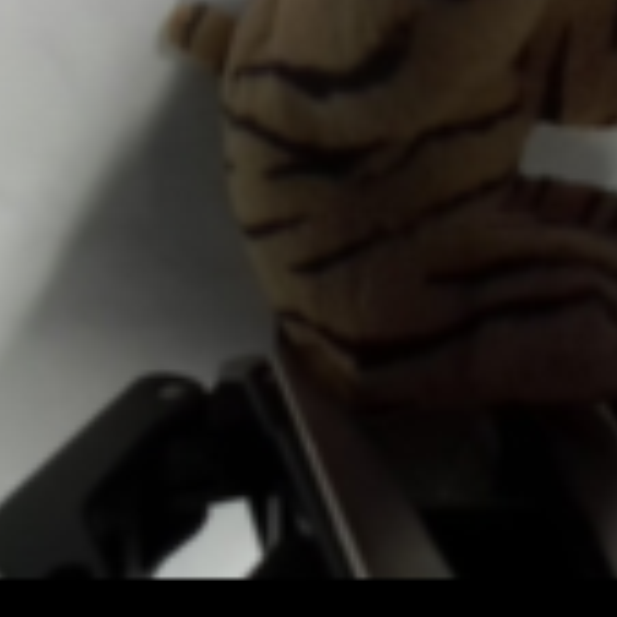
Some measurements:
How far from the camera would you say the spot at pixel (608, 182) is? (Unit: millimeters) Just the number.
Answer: 175
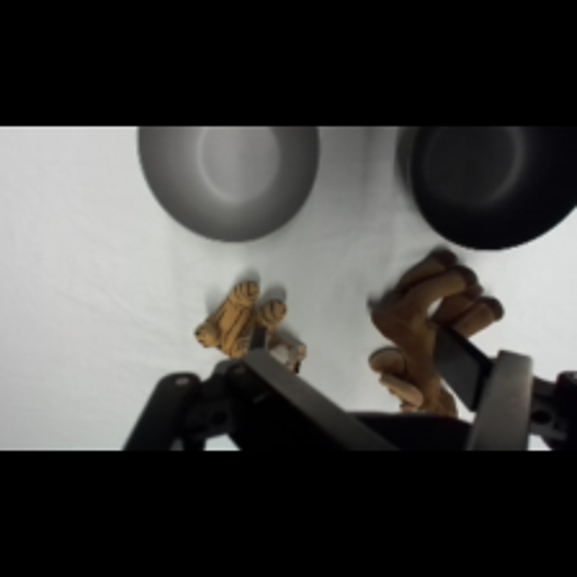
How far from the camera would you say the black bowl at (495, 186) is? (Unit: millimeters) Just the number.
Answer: 352
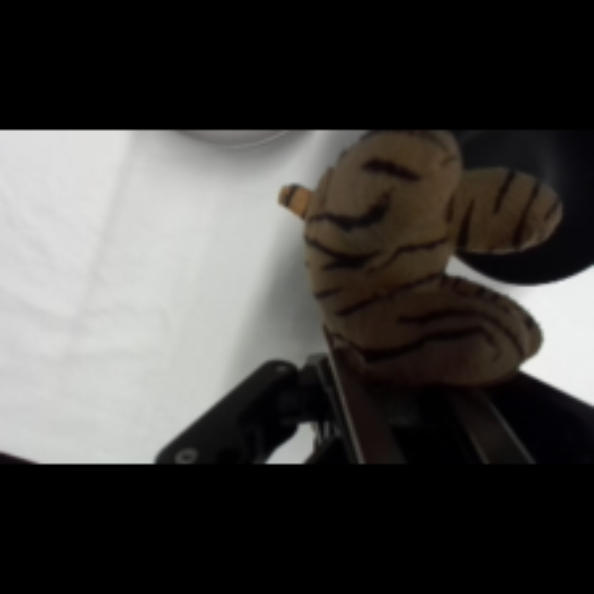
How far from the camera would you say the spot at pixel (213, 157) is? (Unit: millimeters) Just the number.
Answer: 295
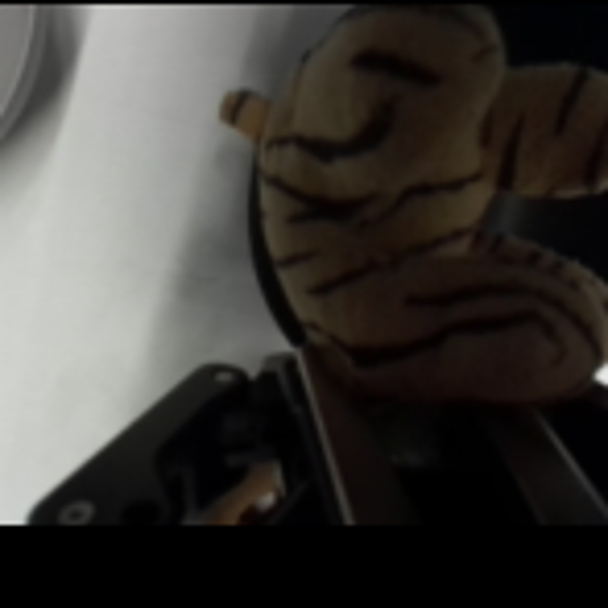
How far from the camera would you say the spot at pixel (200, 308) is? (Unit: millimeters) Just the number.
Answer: 251
